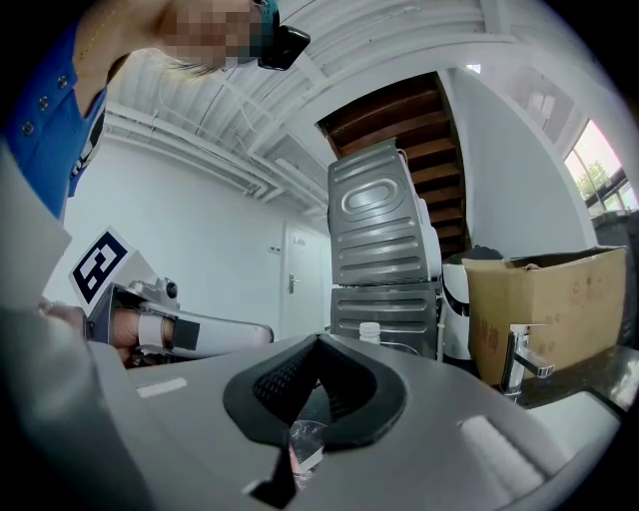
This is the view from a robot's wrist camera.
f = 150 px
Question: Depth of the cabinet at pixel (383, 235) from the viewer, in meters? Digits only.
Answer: 0.680

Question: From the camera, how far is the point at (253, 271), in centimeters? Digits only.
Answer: 198.2

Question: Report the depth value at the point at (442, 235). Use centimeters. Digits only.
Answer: 169.5

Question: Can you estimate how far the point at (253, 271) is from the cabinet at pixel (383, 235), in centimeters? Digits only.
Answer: 180.6

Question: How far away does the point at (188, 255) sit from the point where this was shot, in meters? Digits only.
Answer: 1.354

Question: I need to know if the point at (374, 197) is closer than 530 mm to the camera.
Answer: No

